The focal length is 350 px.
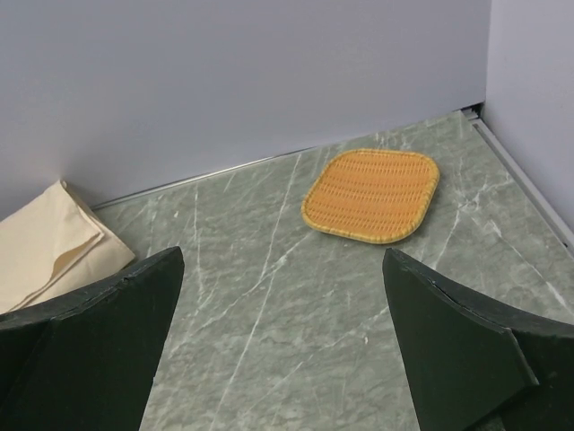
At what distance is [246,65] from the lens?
0.638m

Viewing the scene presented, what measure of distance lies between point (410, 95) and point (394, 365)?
1.635ft

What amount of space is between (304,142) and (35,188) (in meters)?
0.667

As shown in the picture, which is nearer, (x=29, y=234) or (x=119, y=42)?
(x=119, y=42)

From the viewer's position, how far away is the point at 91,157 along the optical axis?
30.91 inches

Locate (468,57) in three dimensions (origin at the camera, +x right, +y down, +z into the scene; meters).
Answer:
(0.311, -0.278, 0.624)

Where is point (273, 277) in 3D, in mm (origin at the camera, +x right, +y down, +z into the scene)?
(-31, 97, 540)

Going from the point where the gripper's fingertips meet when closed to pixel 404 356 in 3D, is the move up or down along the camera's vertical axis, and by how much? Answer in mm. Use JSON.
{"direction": "down", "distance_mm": 31}

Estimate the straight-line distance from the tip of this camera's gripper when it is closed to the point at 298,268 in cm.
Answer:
39.5

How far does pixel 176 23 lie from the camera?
586 millimetres

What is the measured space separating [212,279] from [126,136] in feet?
1.284

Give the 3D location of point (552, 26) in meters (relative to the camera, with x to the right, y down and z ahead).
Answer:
(0.318, -0.231, 0.431)

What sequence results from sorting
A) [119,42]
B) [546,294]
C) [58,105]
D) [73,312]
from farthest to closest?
1. [58,105]
2. [119,42]
3. [546,294]
4. [73,312]

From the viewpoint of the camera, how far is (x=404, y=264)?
0.400ft

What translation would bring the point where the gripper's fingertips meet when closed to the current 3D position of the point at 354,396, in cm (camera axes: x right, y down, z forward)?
(7.2, 18.4, 23.9)

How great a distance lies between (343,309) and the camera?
46.6 cm

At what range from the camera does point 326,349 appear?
436 millimetres

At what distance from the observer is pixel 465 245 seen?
0.474 meters

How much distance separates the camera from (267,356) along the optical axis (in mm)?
453

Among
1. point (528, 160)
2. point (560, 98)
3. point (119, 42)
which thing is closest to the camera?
point (560, 98)

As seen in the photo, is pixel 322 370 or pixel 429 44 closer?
pixel 322 370

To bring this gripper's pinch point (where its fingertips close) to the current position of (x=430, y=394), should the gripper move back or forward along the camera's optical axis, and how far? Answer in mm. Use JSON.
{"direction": "back", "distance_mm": 51}

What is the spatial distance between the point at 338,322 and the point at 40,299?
18.94 inches

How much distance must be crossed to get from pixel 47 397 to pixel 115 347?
2.5cm

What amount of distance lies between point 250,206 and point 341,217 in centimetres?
19.7

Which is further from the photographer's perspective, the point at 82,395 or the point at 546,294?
the point at 546,294

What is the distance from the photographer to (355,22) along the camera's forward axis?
585 mm
